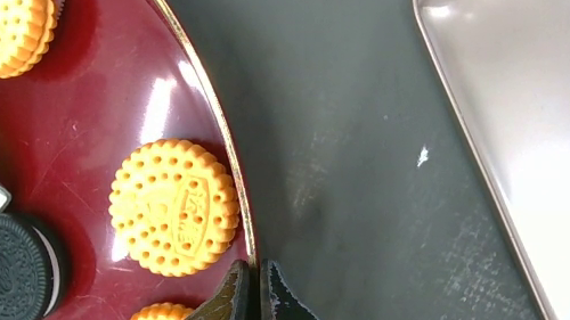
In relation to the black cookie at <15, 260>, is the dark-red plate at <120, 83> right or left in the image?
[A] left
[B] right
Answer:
B
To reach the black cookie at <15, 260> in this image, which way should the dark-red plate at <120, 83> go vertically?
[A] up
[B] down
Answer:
B
